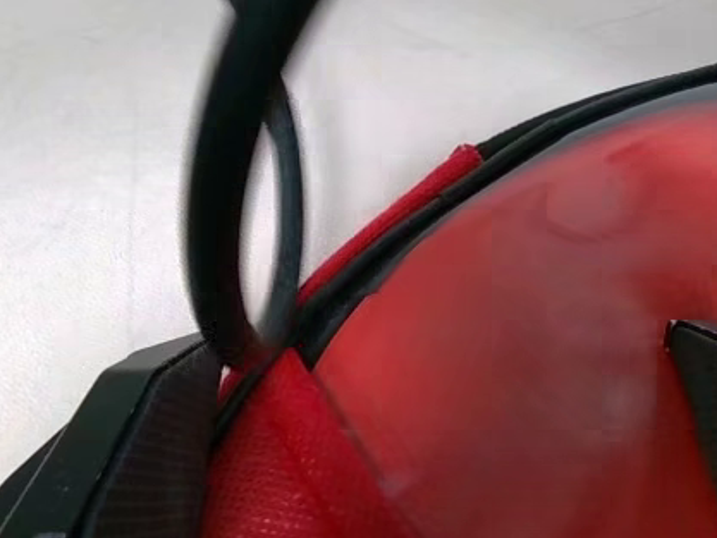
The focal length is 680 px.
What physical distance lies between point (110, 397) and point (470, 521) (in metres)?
0.047

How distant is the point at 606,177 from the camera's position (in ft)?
0.364

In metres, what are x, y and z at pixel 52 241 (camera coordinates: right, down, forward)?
(-0.060, -0.005, 0.133)

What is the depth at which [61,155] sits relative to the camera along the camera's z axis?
0.477ft

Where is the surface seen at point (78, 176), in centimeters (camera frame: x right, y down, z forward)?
(-5.8, -1.9, 14.2)

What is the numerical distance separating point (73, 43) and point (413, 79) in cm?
8.2

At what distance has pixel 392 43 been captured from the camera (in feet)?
0.520

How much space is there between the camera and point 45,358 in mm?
119

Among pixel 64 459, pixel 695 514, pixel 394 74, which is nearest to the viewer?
pixel 64 459

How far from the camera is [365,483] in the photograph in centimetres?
8.7

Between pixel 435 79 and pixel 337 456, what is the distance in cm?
9.4

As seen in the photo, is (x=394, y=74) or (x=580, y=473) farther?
(x=394, y=74)

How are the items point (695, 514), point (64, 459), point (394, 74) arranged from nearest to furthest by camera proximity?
point (64, 459)
point (695, 514)
point (394, 74)

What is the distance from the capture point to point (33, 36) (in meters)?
0.167

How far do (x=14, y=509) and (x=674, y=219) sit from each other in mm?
100

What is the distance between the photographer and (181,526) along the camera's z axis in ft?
0.251

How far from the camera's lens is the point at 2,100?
156mm

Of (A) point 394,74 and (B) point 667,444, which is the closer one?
(B) point 667,444

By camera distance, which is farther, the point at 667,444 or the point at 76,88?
the point at 76,88

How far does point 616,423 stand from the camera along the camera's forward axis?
0.310 ft

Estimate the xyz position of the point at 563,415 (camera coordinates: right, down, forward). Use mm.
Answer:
(29, 21, 95)

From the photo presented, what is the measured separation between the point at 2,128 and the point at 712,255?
145mm
